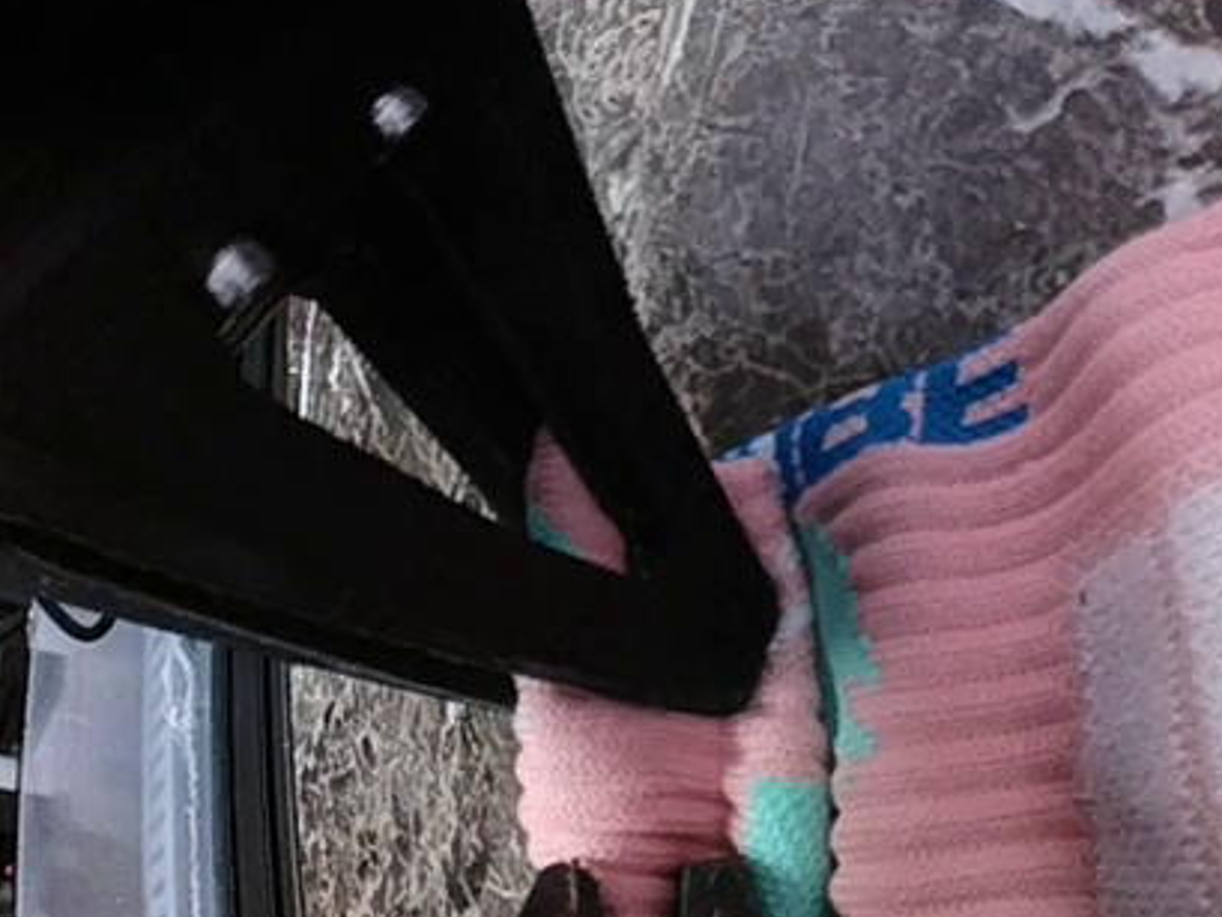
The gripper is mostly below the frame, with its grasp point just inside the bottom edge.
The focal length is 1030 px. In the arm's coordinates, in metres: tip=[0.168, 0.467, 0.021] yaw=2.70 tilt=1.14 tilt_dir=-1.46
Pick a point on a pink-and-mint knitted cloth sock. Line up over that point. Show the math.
Pink-and-mint knitted cloth sock: at (1175, 760)
Going straight down, the gripper lands at: (748, 901)
Error right in the image: about 0.055 m
Error up in the image: about 0.010 m
Image right, in the arm's axes = (cos(yaw), sin(yaw)) = (cos(2.70), sin(2.70)) = (-0.904, 0.427)
Image up, in the arm's axes = (-sin(yaw), cos(yaw)) = (-0.427, -0.904)
Move = error right * image right + error up * image up = 0.055 * (-0.904, 0.427) + 0.010 * (-0.427, -0.904) = (-0.054, 0.014) m
Goal = tip + move = (0.168, 0.467) + (-0.054, 0.014) = (0.114, 0.481) m
Length of the move = sqrt((-0.054)^2 + 0.014^2) = 0.056 m
Lined up already (within 0.02 m)? 0.056 >= 0.02, so no
